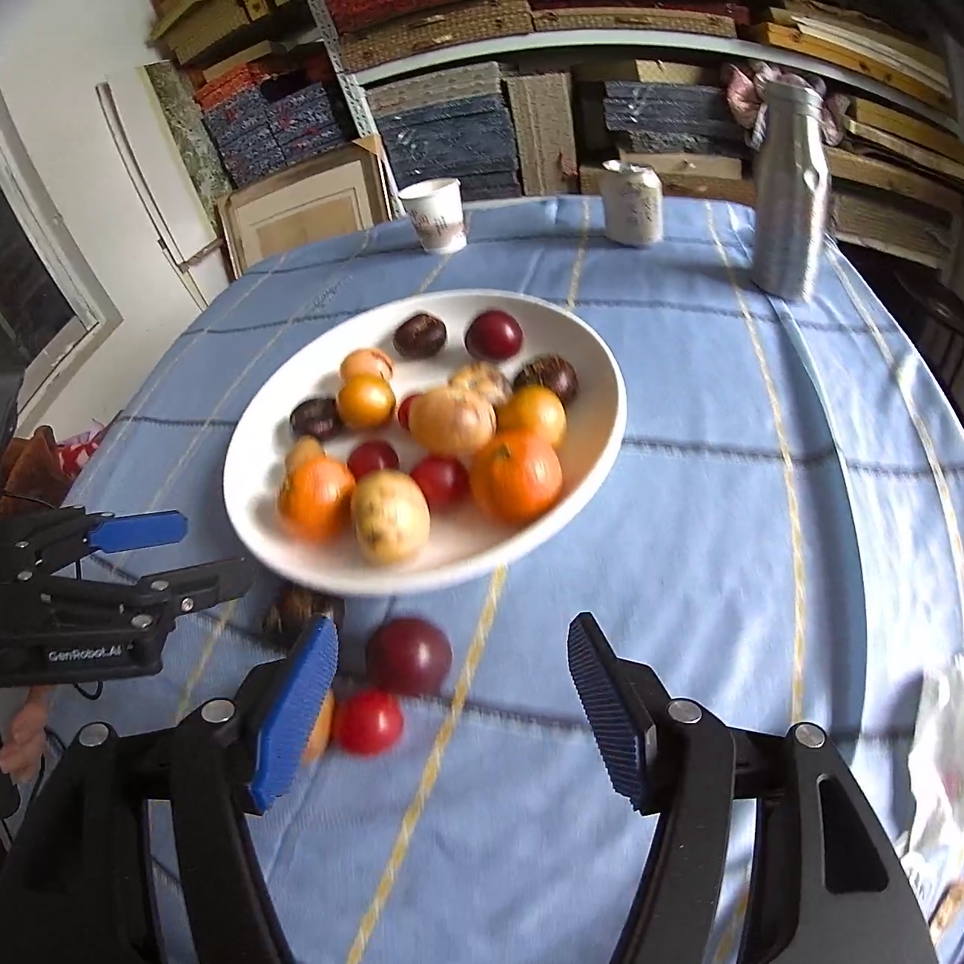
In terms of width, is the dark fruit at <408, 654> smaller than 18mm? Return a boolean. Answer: False
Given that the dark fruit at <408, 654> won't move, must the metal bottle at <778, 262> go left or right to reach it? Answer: Left
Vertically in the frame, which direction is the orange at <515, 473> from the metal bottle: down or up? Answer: Down
